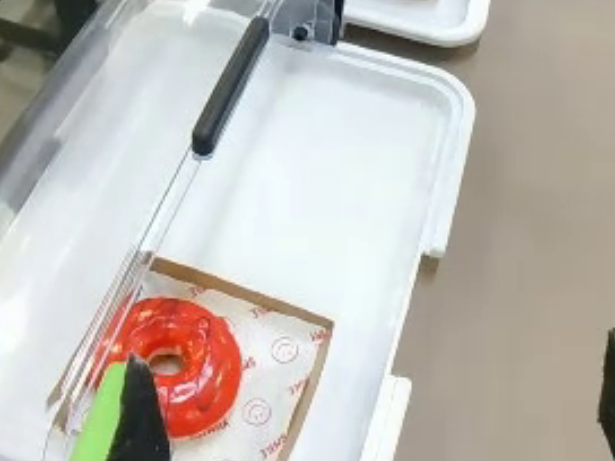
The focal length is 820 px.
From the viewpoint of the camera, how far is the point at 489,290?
1.917 feet

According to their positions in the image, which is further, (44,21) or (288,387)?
(44,21)

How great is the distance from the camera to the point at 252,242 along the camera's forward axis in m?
0.583

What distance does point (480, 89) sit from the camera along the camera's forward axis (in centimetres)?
69.8

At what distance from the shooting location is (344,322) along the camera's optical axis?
21.80 inches

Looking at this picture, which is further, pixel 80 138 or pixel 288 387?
pixel 288 387

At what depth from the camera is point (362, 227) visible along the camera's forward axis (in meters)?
0.599

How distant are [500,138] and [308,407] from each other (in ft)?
0.964

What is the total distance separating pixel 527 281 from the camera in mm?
591

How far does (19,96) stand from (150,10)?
1457mm

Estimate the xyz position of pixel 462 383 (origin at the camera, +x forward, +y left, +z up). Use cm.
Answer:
(54.2, -10.4, -10.5)

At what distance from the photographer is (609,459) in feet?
1.692

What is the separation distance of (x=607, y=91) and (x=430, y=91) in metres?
0.181

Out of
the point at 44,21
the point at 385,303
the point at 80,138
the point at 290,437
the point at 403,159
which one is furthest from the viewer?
the point at 44,21

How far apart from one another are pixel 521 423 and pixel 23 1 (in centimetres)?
173.1

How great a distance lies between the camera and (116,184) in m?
0.388

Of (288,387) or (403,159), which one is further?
(403,159)

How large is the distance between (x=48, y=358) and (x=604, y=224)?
0.453 m

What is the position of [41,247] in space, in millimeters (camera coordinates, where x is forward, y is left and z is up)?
(377, 126, -10)

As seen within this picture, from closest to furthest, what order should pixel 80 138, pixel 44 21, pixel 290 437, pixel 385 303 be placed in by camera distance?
pixel 80 138 → pixel 290 437 → pixel 385 303 → pixel 44 21

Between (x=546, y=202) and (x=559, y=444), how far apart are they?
202mm

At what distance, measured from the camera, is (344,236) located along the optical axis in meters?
0.593

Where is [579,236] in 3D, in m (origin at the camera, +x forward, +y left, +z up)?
(0.619, -0.213, -0.008)
